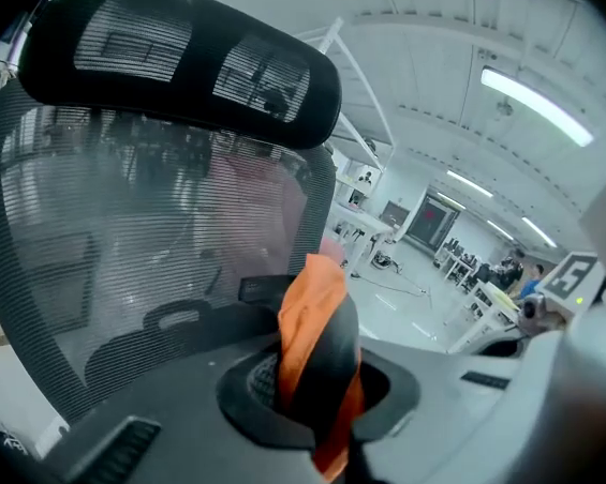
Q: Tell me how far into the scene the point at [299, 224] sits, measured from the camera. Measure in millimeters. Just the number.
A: 290
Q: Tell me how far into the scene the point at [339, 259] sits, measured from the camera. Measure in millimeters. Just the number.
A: 931
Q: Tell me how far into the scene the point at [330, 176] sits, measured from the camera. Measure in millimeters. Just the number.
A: 297
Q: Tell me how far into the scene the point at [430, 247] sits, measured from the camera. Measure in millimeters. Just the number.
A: 5527
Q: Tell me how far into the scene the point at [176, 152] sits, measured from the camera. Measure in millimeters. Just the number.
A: 138
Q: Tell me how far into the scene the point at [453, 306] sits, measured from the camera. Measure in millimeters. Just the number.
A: 2383
